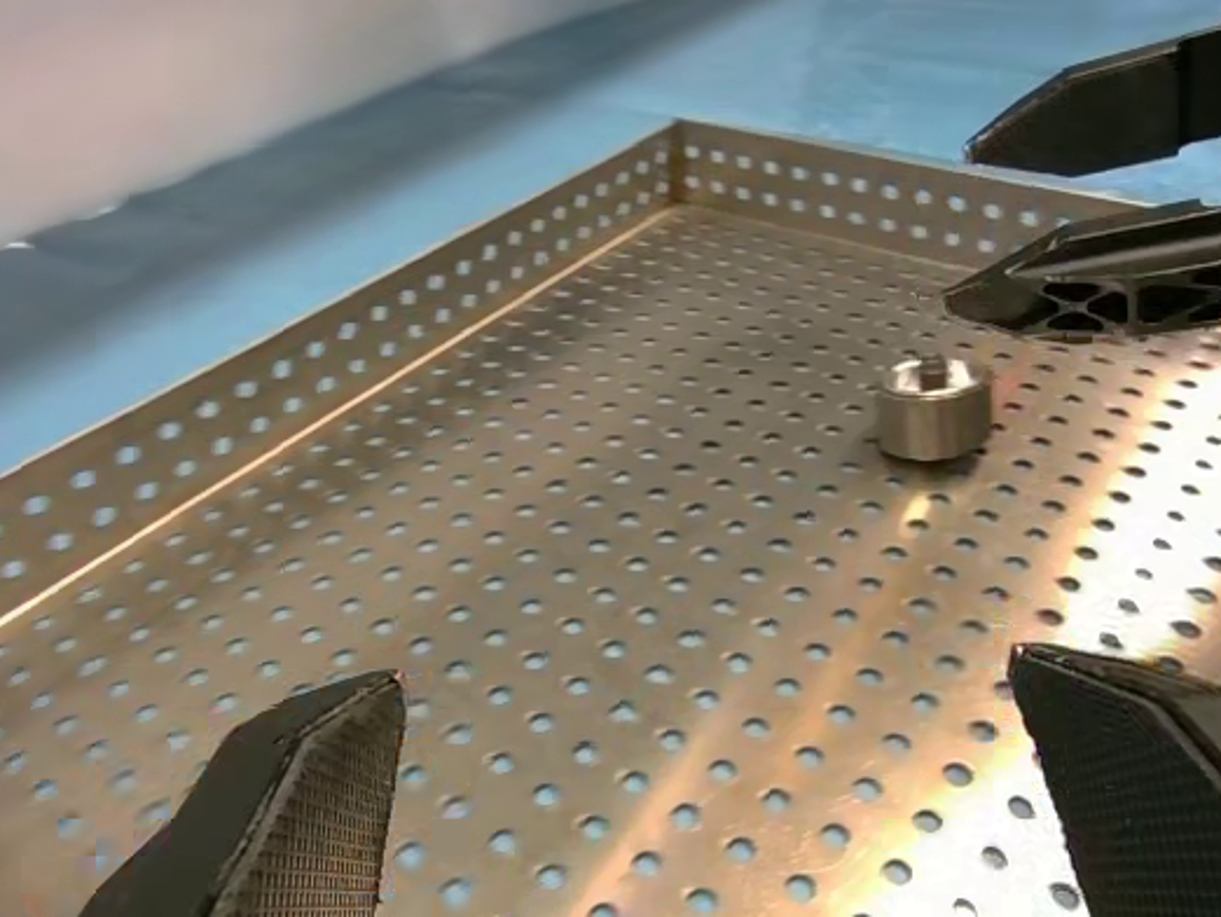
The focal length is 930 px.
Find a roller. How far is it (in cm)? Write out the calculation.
Pixel: (932, 408)
Edge pixels: (878, 409), (990, 409)
Apparent span = 990 − 878 = 112 px
True span ≈ 3.4 cm
Depth = focal length × true span ÷ apparent span = 930 × 3.4 ÷ 112 = 28.2 cm
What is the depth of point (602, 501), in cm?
28.2
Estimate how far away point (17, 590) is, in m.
0.27
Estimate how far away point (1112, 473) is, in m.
0.28
